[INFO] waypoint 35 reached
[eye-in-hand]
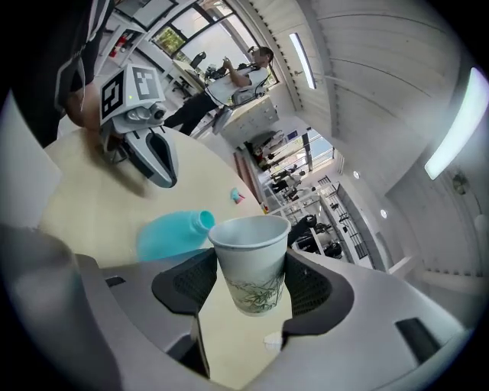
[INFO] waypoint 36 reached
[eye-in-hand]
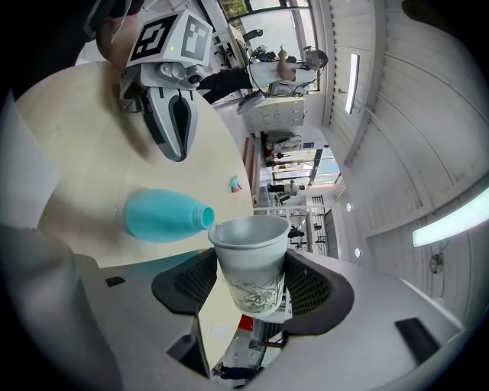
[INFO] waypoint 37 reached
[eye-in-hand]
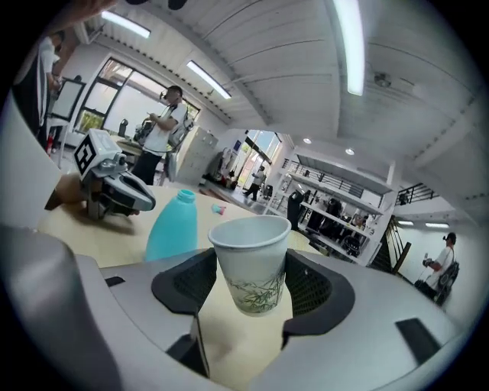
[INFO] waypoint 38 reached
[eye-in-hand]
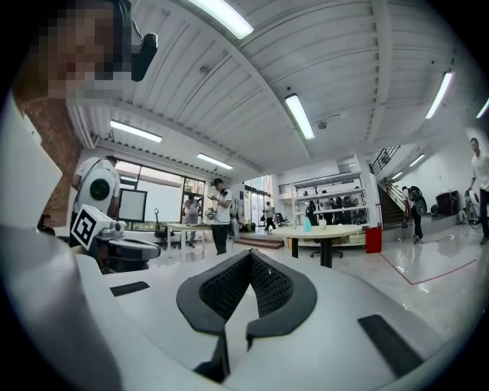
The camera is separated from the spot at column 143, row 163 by 317.2 cm.
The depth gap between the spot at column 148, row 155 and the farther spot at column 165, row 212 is 71.3 cm.
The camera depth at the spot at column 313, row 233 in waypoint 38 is 85.4 cm.
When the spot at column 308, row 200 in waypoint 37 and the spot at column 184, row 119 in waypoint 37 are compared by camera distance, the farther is the spot at column 308, row 200 in waypoint 37.
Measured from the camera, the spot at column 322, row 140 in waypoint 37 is 239.9 cm away.
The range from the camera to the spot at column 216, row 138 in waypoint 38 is 279.6 cm.
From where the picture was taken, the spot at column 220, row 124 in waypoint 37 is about 408.5 cm away.
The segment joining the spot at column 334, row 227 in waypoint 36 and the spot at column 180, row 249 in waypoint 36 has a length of 237.3 cm.
